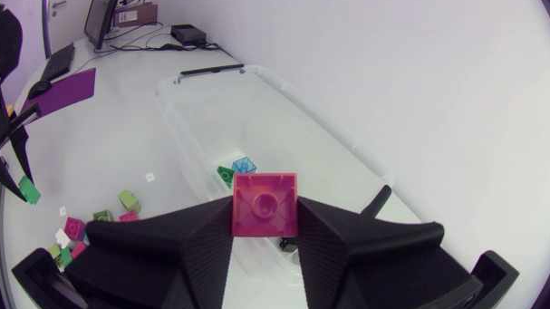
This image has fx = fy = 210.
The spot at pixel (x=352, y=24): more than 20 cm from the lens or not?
yes

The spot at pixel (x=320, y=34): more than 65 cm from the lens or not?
no

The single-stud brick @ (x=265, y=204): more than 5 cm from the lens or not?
yes

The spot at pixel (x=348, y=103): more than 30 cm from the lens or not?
yes

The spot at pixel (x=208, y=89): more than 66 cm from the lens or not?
no

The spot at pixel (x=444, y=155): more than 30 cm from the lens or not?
yes

